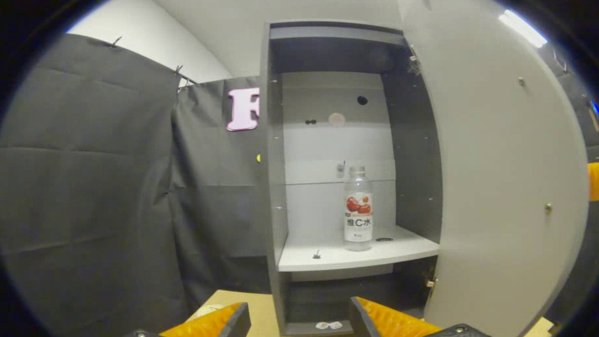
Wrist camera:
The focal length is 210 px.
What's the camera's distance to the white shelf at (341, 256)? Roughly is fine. Around 424 mm.
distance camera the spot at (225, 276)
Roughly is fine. Around 924 mm.
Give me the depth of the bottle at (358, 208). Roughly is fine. Around 434 mm.
